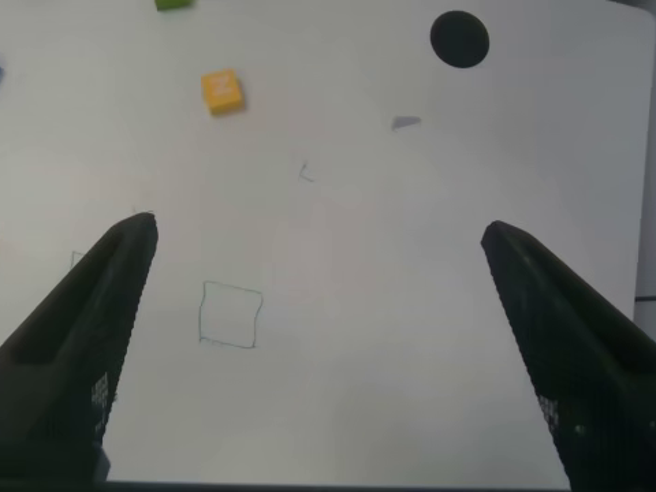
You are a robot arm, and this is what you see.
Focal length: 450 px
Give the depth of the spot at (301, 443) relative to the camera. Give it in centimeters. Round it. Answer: 36
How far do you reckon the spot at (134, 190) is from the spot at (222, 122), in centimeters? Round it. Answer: 10
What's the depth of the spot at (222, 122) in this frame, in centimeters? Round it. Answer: 38
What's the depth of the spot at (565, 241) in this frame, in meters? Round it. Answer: 0.43
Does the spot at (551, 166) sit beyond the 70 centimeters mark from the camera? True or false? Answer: False
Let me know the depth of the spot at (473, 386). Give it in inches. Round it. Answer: 16
